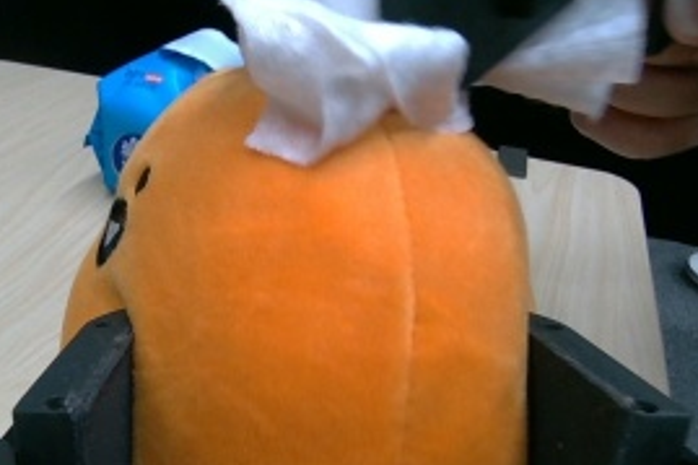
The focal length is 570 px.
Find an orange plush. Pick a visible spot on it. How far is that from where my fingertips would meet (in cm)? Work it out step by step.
Where the fingertips would meet: at (317, 344), depth ≈ 11.4 cm
Orange plush: at (317, 284), depth ≈ 7.3 cm
Forward = object depth - fingertip depth = 7.3 - 11.4 = -4.1 cm
Right of the fingertips ≈ -0.3 cm
Down from the fingertips ≈ -1.0 cm
Total distance = √(forward² + right² + down²) = √((-4.1)² + (-0.3)² + (-1.0)²) = 4.2 cm
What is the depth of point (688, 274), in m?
1.349
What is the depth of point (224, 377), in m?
0.075
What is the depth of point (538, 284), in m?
0.294
